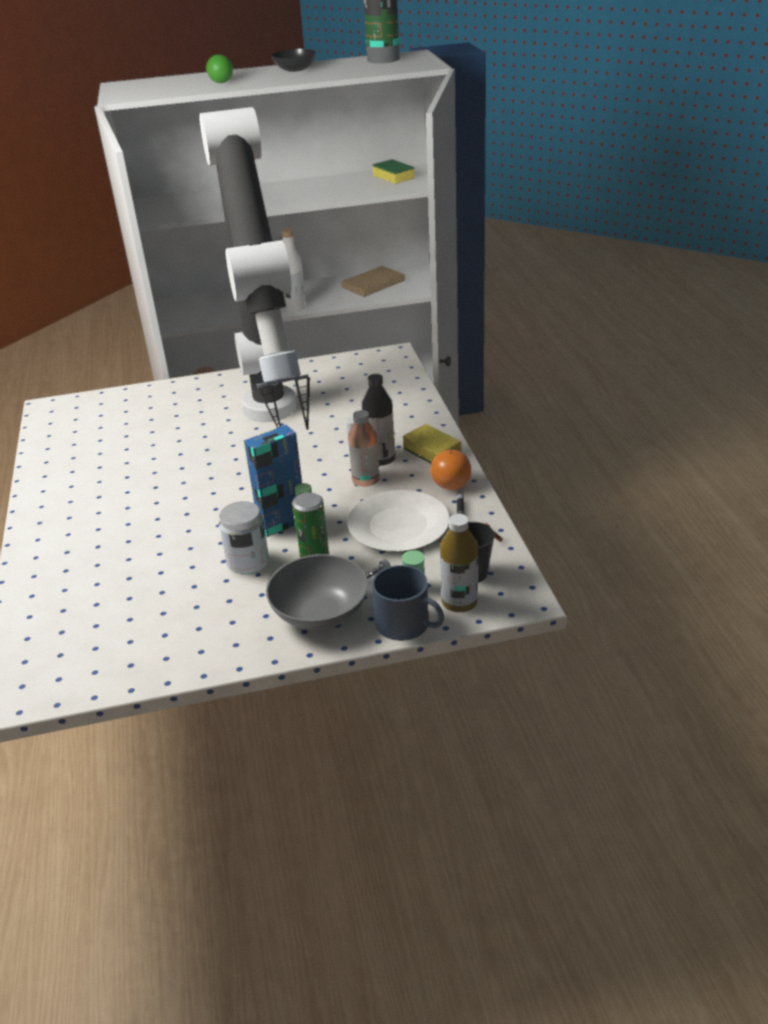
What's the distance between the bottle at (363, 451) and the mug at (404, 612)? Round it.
approx. 0.4 meters

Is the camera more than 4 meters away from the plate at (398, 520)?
no

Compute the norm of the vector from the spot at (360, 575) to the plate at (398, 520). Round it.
approx. 0.2 meters

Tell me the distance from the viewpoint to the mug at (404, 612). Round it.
approx. 1.5 meters

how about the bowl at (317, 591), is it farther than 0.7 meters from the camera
yes

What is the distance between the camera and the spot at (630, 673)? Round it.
approx. 2.4 meters

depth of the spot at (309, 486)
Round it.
approx. 1.7 meters

